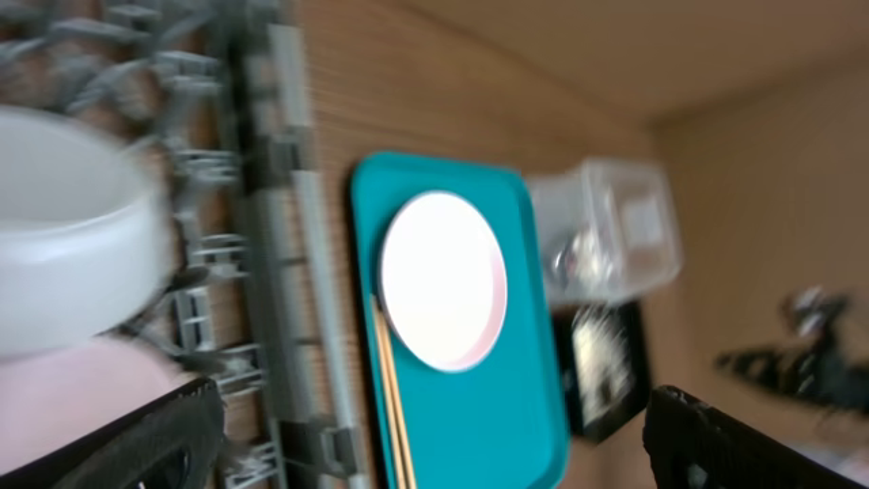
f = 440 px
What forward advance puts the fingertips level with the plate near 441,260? 35.6 centimetres.
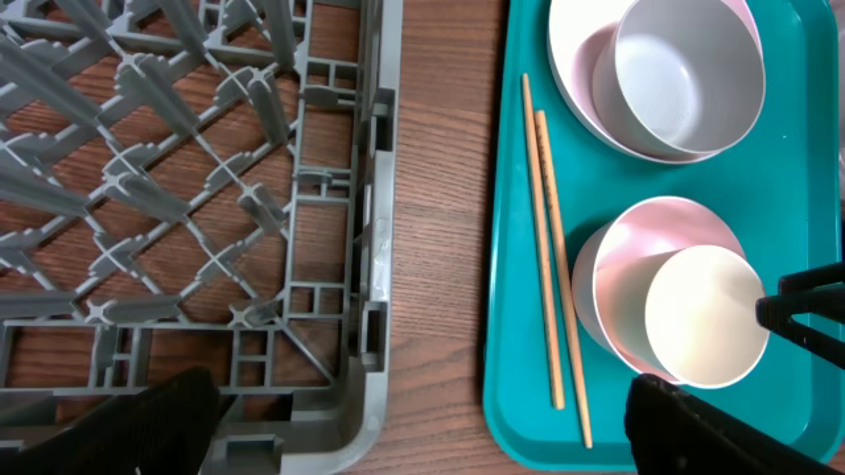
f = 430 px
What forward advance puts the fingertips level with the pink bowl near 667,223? 19.9 centimetres.
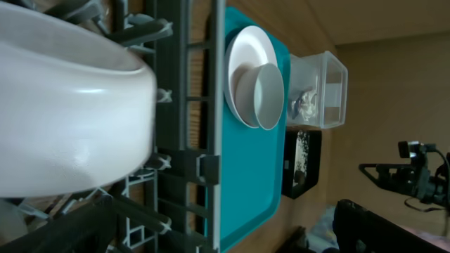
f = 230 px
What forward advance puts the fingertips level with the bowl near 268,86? 37.6 centimetres.
